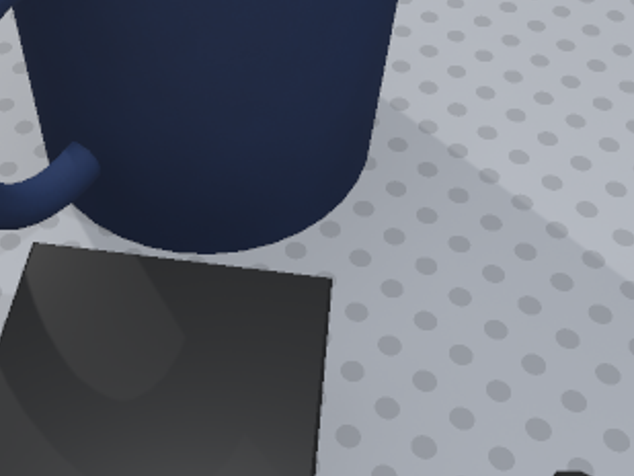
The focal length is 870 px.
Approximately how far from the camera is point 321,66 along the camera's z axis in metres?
0.175

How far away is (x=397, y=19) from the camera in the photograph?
270 mm

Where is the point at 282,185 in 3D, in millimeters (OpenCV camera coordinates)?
(-8, -12, 198)

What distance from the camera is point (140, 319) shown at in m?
0.161

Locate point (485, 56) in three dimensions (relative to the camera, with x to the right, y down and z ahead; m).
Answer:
(0.048, -0.052, 0.262)

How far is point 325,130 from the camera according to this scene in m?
0.192

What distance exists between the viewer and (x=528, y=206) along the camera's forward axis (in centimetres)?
22.8

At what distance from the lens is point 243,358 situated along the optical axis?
0.518 feet

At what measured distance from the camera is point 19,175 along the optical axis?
0.221 m

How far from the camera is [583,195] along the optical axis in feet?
0.760

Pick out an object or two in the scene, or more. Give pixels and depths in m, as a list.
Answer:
- box [150,423]: 0.148 m
